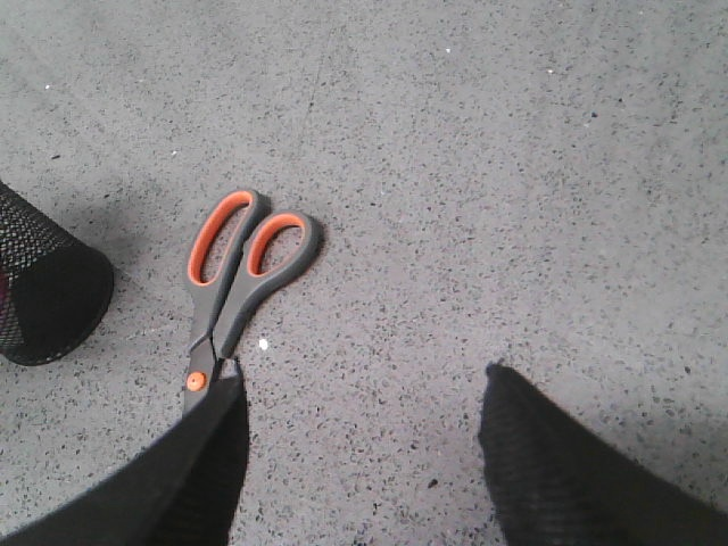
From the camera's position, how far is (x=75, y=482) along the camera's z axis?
0.949ft

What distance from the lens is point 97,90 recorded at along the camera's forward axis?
456 mm

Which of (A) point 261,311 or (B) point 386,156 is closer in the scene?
(A) point 261,311

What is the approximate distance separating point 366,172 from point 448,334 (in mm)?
120

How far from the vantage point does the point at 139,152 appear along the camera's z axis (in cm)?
40.5

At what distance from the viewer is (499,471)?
10.5 cm

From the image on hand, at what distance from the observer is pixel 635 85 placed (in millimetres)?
320

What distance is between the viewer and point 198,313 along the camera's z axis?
31.1cm

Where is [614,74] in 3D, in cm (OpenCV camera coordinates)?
(14.4, -10.9, 32.8)

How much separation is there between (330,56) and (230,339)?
0.221 metres

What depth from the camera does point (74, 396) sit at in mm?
315

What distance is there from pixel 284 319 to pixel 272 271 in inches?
1.08

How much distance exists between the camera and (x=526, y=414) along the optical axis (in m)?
0.091

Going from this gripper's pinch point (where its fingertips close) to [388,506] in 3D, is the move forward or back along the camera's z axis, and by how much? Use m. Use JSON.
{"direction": "forward", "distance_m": 0.128}

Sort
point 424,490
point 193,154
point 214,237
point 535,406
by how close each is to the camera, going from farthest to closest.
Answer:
point 193,154 → point 214,237 → point 424,490 → point 535,406

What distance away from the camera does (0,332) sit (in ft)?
1.021

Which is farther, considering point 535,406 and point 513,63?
point 513,63

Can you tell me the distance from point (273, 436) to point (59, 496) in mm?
117

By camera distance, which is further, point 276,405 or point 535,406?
point 276,405

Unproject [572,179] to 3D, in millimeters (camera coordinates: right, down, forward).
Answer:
(110, -44, 301)

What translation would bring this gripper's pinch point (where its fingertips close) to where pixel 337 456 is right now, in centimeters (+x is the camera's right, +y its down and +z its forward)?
(-1.5, 6.0, 14.4)

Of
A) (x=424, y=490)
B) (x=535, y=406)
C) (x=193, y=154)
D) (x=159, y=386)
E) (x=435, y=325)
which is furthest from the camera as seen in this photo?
(x=193, y=154)

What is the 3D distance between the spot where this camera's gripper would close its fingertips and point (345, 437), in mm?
157

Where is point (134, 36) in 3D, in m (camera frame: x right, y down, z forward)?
(-0.199, -0.191, 0.480)

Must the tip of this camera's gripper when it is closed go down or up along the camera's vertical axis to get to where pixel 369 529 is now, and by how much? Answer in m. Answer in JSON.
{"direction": "down", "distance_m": 0.084}

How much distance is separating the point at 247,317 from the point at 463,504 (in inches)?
5.78

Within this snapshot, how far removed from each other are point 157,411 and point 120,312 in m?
0.073
